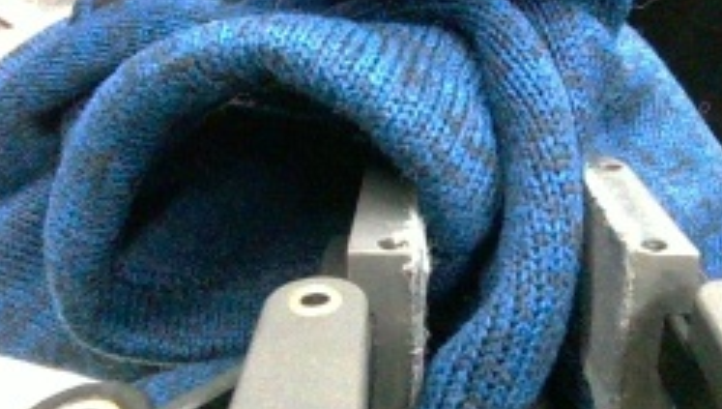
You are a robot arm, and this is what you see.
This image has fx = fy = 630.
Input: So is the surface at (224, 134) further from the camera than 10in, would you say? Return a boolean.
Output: False
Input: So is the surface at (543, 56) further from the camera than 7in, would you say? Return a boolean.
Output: False
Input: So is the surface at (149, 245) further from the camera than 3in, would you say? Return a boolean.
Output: True
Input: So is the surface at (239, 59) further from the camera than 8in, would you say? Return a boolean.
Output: False
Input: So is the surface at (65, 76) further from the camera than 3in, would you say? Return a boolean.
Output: True
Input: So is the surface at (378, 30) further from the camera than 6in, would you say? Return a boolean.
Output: False
